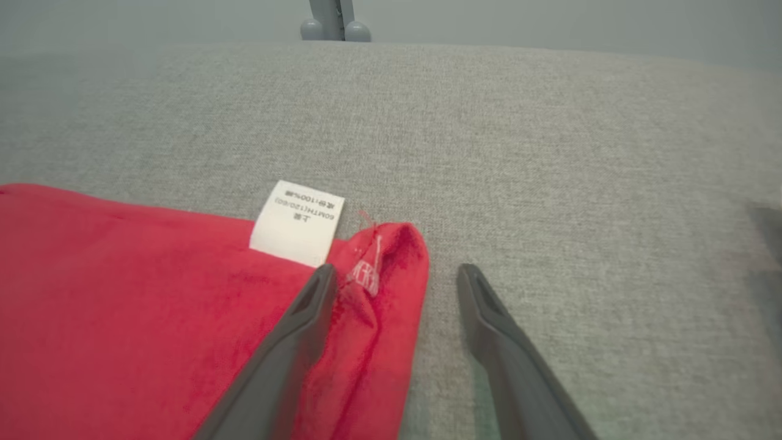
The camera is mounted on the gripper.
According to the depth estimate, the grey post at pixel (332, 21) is 476mm from the camera.
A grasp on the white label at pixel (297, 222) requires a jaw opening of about 27mm.
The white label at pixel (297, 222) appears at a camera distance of 106mm.
